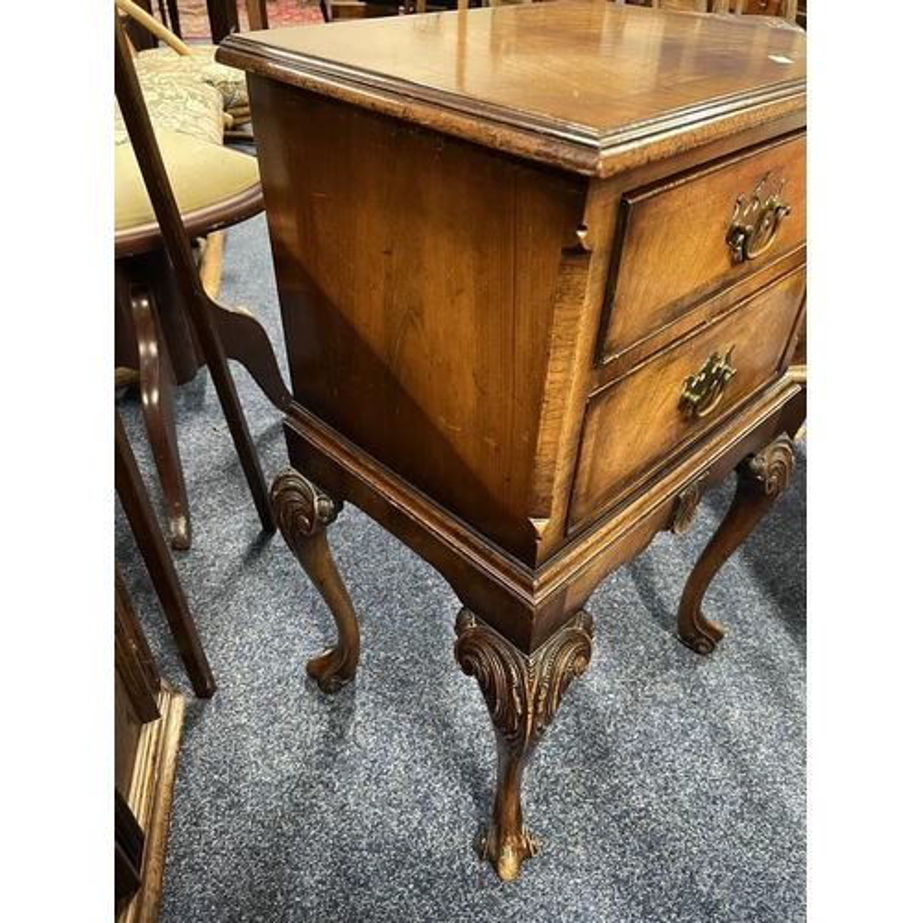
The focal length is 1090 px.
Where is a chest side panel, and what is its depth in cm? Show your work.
Pixel: (418, 296)
Edges: (333, 100), (525, 554)
Apparent span = sqrt((525 - 333)^2 + (554 - 100)^2) = 493 px
True span: about 41.8 cm
Distance from the camera = focal length * true span / apparent span = 1090 * 41.8 / 493 = 92.4 cm
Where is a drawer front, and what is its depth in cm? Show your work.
Pixel: (682, 395)
Edges: (569, 512), (805, 275)
Apparent span = sqrt((805 - 569)^2 + (512 - 275)^2) = 334 px
True span: about 30.4 cm
Distance from the camera = focal length * true span / apparent span = 1090 * 30.4 / 334 = 99.2 cm
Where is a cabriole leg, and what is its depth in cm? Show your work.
Pixel: (519, 717)
Edges: (503, 879), (525, 654)
Apparent span = sqrt((525 - 503)^2 + (879 - 654)^2) = 226 px
True span: about 20.9 cm
Distance from the camera = focal length * true span / apparent span = 1090 * 20.9 / 226 = 100.8 cm
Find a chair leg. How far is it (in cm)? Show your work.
Pixel: (159, 562)
Edges: (115, 414), (207, 695)
Apparent span = sqrt((207 - 115)^2 + (695 - 414)^2) = 296 px
True span: about 34.0 cm
Distance from the camera = focal length * true span / apparent span = 1090 * 34.0 / 296 = 125.2 cm
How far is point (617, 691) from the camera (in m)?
1.423
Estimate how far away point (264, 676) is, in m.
1.430
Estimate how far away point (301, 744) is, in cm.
134.3
